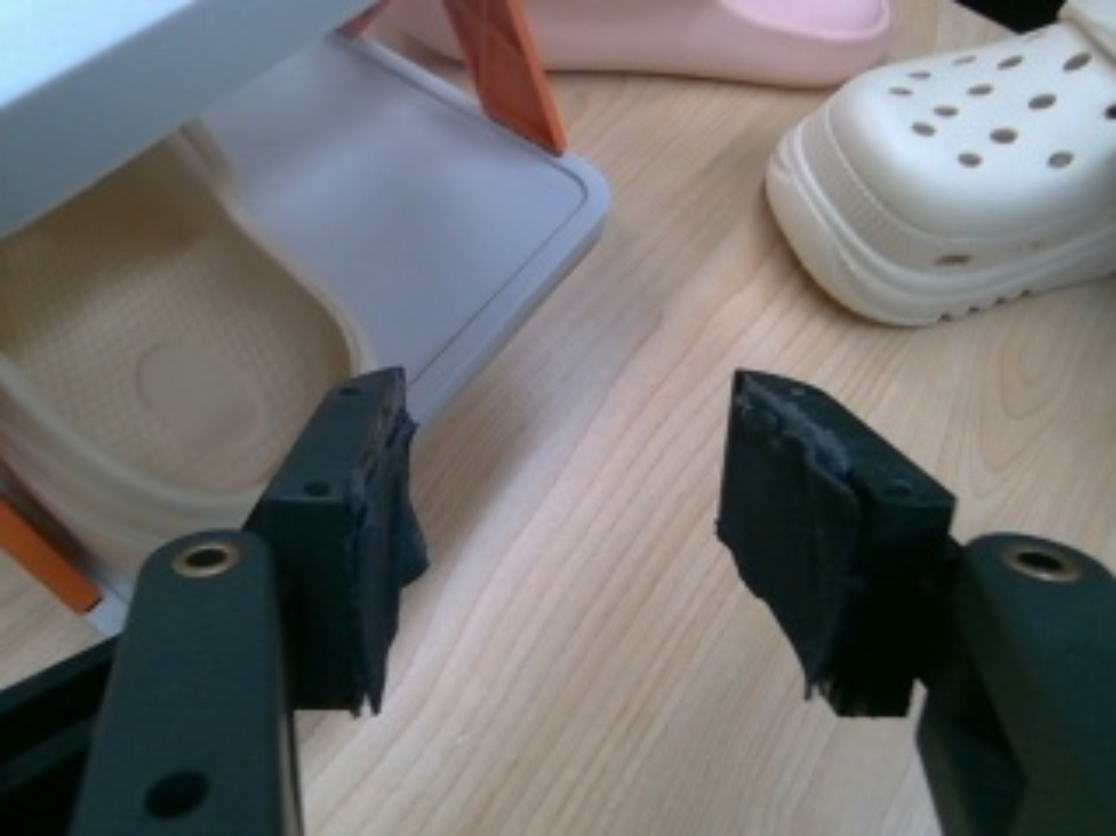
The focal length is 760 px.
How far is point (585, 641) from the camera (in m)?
0.224
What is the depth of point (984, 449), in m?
0.281
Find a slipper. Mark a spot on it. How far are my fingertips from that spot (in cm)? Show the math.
Where the fingertips would meet: at (561, 433), depth ~ 11.2 cm
Slipper: at (963, 190), depth ~ 26.2 cm
Forward = object depth - fingertip depth = 26.2 - 11.2 = 15.0 cm
Right of the fingertips ~ 15.3 cm
Down from the fingertips ~ -8.2 cm
Straight-line distance = sqrt(forward**2 + right**2 + down**2) = sqrt(15.0**2 + 15.3**2 + (-8.2)**2) = 22.9 cm
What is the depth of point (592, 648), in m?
0.223
